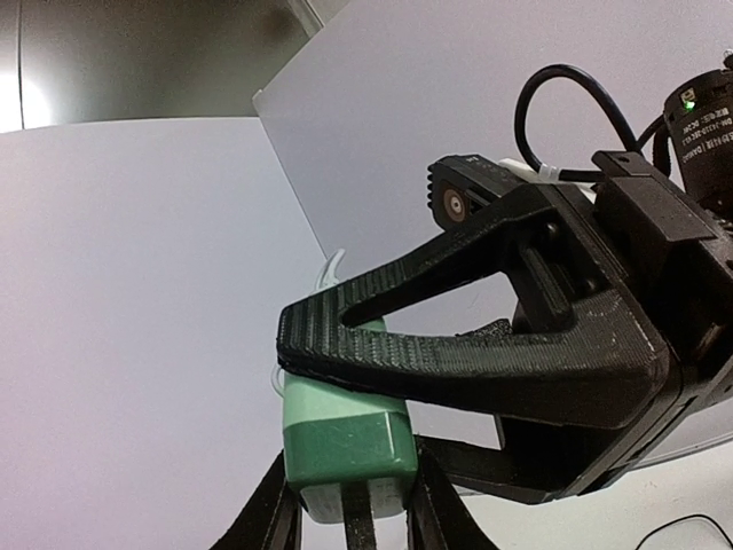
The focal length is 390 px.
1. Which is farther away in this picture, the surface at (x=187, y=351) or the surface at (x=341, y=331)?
the surface at (x=187, y=351)
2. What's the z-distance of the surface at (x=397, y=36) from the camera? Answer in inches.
23.3 in
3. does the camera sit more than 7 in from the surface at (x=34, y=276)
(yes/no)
yes
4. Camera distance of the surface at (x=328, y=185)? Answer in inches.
29.7 in
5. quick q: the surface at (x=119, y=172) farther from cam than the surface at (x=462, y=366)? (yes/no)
yes
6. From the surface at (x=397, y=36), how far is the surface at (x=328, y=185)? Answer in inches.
12.4 in
